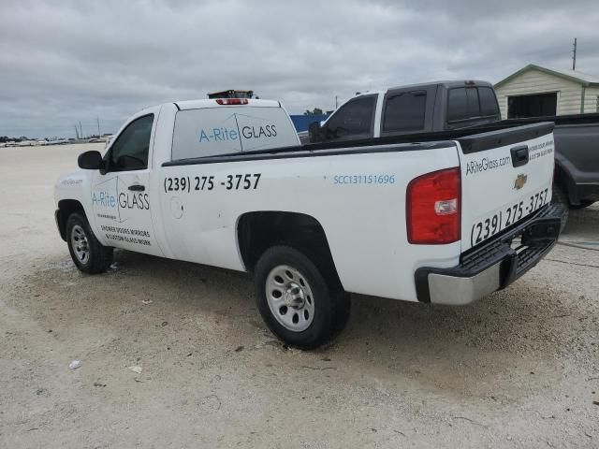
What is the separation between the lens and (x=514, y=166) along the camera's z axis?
11.6 feet

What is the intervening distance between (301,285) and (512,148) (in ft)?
5.66

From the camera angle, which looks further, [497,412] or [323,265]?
[323,265]

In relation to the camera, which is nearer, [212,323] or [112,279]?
[212,323]

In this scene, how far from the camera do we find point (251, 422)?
10.0 feet

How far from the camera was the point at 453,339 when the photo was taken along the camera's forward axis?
3986 millimetres

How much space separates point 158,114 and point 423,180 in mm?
3008

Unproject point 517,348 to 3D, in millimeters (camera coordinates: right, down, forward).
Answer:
(1562, 890, 3752)

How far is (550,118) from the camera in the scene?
656 centimetres

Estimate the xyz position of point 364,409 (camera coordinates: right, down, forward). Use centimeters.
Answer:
(39, 110, 312)

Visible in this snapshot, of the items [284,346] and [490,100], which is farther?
[490,100]

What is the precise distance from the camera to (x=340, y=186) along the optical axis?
3242mm

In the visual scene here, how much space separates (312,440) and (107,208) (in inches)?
146

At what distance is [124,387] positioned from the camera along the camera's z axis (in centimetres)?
353

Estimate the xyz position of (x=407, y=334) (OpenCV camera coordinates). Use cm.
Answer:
(86, 87, 414)

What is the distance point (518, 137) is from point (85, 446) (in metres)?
3.33

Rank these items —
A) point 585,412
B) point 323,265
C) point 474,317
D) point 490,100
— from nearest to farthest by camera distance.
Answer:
point 585,412 < point 323,265 < point 474,317 < point 490,100

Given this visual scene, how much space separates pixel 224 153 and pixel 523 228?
287cm

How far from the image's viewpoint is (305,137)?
11852 mm

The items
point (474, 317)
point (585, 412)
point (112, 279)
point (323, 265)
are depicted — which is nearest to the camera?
point (585, 412)

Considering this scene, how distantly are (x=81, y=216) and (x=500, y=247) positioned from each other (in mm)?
4794

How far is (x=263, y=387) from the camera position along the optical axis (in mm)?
3436

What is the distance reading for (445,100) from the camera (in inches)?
300
